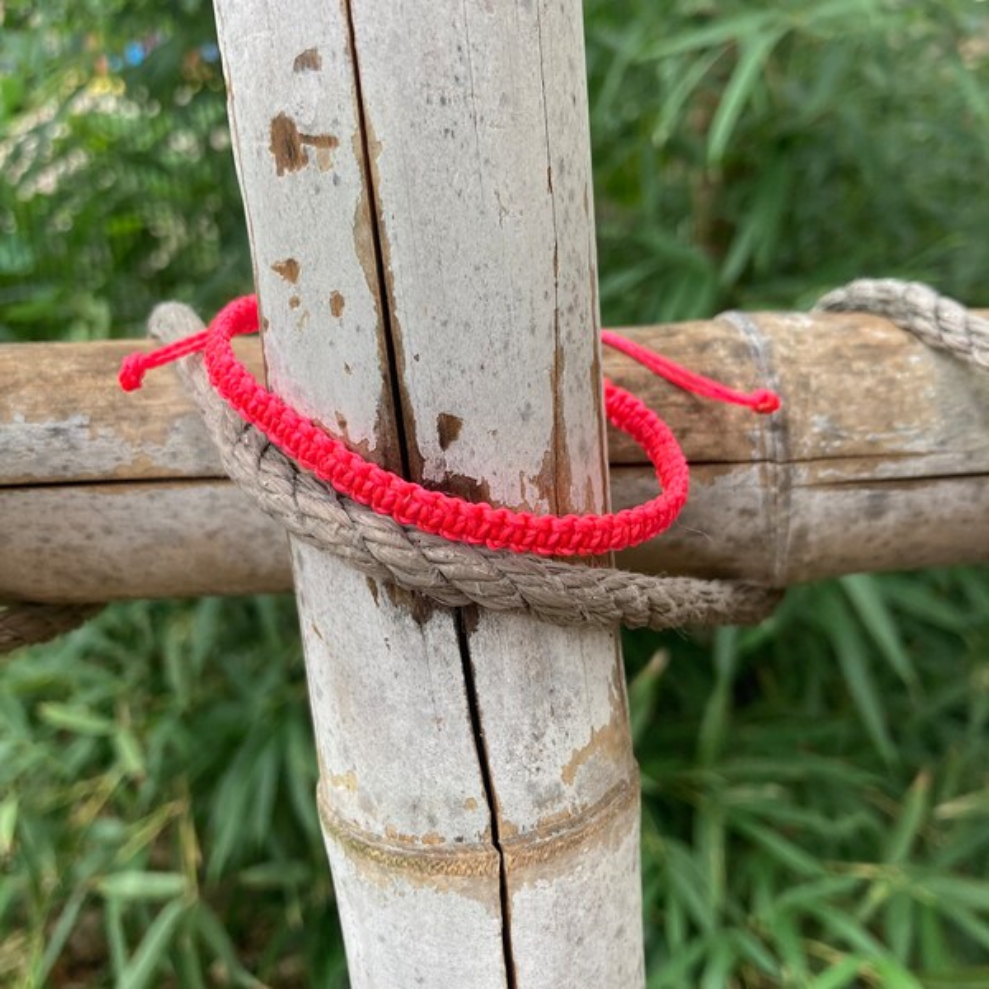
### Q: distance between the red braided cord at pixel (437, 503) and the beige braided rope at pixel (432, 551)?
0.8 cm.

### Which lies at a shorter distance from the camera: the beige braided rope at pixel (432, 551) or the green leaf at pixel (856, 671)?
The beige braided rope.

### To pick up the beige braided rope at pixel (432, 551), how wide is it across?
0.8 cm.

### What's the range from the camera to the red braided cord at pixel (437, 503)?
23.0 cm.

